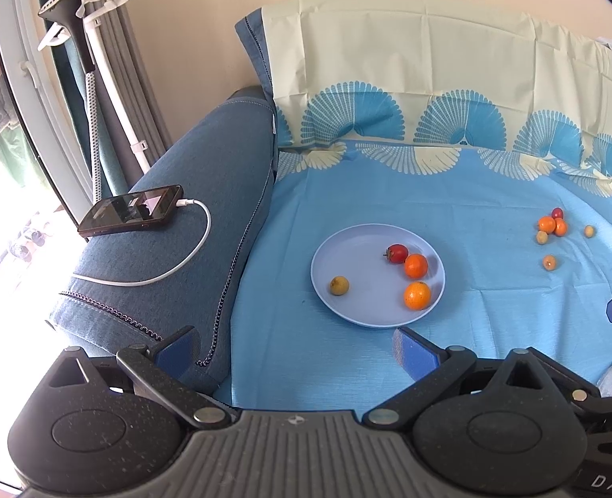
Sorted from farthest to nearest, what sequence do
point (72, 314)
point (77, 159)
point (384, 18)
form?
point (77, 159) > point (384, 18) > point (72, 314)

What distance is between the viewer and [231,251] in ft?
1.46

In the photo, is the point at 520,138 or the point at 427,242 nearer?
the point at 427,242

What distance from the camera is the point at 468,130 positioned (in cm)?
64.4

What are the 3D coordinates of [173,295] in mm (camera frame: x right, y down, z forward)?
(-145, 51, 300)

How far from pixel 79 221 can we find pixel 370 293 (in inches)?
41.84

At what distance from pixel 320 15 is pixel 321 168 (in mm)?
393

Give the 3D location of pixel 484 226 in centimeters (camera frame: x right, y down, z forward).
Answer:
(34.1, -4.5, 48.9)

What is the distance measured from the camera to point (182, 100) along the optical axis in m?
0.89

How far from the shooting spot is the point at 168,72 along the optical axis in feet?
2.66

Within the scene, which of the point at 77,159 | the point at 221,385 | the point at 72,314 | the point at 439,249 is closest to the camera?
the point at 72,314

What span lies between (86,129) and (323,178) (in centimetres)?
71.6

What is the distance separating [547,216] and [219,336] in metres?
0.64

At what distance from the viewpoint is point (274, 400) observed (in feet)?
1.04

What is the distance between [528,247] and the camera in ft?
1.43

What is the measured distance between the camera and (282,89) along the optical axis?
651 mm

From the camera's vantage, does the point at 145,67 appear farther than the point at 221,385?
Yes

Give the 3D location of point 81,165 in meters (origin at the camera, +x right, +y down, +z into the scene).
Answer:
(-0.786, -0.302, 0.792)

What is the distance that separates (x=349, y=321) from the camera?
0.39 m

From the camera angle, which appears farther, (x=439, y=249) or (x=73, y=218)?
(x=73, y=218)

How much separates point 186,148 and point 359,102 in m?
0.42

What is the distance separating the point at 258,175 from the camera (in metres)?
0.57

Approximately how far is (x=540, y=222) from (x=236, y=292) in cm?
58.4
